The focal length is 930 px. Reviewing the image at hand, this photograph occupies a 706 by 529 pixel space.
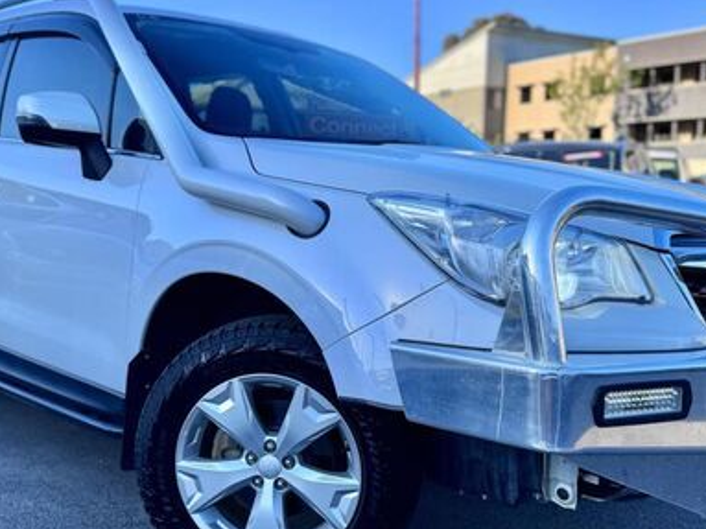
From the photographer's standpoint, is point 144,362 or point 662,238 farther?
point 144,362

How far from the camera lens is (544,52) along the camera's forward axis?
174 feet

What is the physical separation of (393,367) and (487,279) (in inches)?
12.4

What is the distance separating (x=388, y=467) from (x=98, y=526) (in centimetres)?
133

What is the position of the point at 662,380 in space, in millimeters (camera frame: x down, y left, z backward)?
(267, -712, -2133)

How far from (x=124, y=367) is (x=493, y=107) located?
49991 mm

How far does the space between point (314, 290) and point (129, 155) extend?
3.24 feet

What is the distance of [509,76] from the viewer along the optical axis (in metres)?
51.0

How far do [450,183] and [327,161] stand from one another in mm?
388

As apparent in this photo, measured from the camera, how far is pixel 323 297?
7.89 ft

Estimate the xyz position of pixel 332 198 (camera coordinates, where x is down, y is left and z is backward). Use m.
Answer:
(-0.18, 0.05, -2.49)

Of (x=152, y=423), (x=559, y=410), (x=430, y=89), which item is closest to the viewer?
(x=559, y=410)

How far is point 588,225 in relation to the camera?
233cm

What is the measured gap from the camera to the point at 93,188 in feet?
10.3

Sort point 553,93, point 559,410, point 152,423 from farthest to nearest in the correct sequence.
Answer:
point 553,93 → point 152,423 → point 559,410

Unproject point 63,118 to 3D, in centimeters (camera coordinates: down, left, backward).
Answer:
(-47, 94, -302)

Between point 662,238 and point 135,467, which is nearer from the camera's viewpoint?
point 662,238

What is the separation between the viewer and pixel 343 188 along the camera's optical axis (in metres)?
2.49

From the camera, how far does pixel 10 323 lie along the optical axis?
360 cm

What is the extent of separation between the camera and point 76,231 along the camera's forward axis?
3.20 m

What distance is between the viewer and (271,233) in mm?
2557

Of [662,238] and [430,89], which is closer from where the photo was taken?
[662,238]

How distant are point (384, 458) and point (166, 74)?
1519 millimetres
